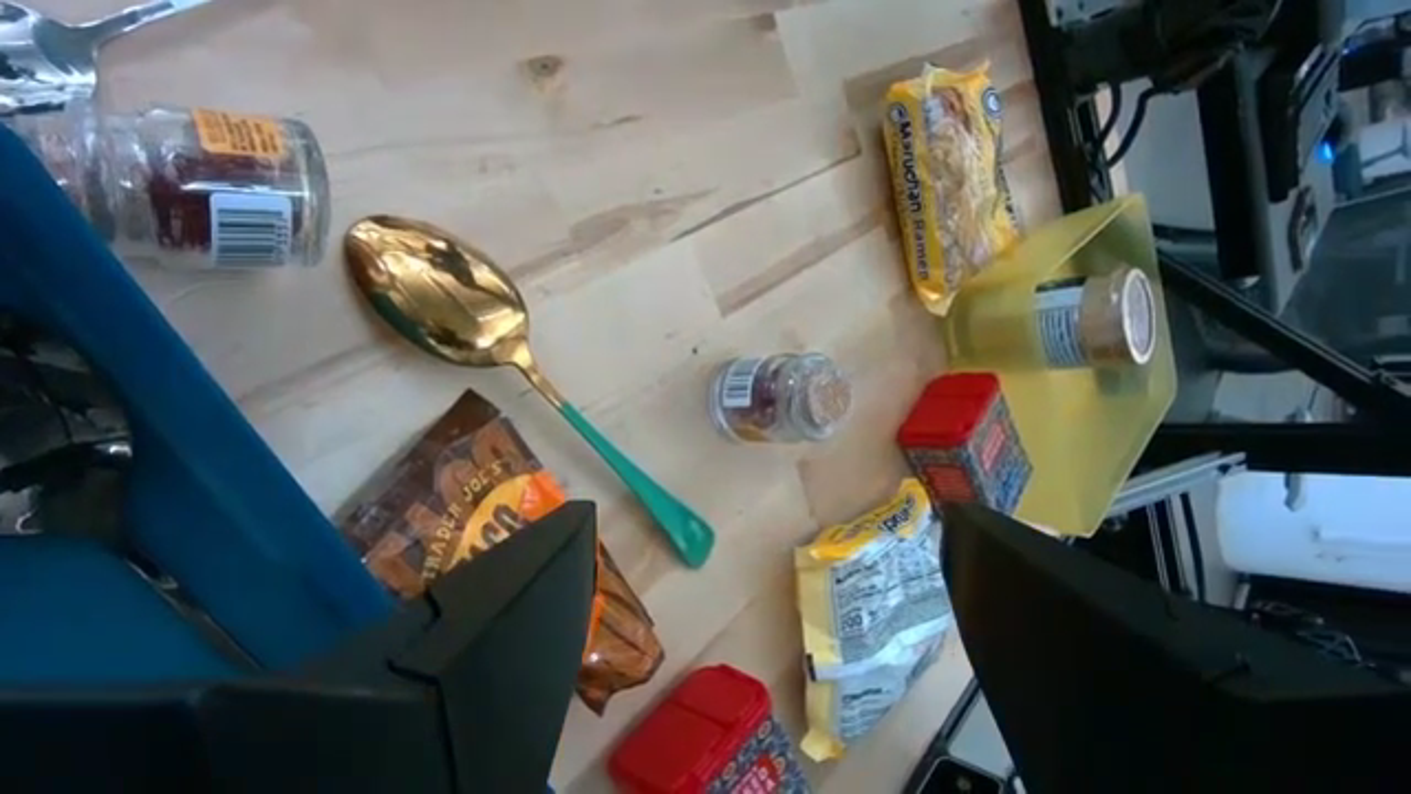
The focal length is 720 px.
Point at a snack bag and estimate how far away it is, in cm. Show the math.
Location: (957, 217)
Endpoints: (933, 66), (967, 277)
Size in the image = sqrt((967 - 933)^2 + (277 - 66)^2) = 214 px
Physical size ≈ 12.8 cm
Distance = focal length * physical size / size in the image = 720 * 12.8 / 214 = 43.1 cm
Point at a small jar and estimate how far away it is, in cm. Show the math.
Location: (781, 395)
Endpoints: (711, 398), (849, 398)
Size in the image = 849 - 711 = 138 px
Physical size ≈ 6.5 cm
Distance = focal length * physical size / size in the image = 720 * 6.5 / 138 = 33.9 cm
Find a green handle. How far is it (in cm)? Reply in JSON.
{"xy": [688, 530], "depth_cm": 32.1}
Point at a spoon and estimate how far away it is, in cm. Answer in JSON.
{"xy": [437, 290], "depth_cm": 23.9}
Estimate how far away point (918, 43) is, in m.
0.477
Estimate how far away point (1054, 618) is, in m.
0.079
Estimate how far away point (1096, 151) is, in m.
0.633
